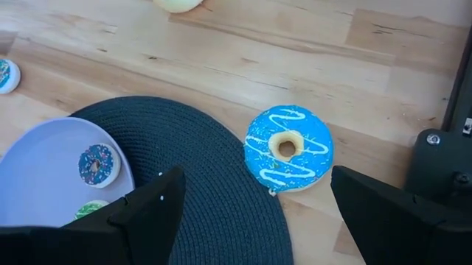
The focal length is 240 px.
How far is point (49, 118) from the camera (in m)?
0.317
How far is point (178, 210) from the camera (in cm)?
9.4
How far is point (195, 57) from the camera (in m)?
0.286
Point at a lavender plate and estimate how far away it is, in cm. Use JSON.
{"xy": [45, 191], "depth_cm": 28.9}
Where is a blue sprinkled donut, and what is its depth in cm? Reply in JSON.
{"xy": [99, 161], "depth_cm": 26.4}
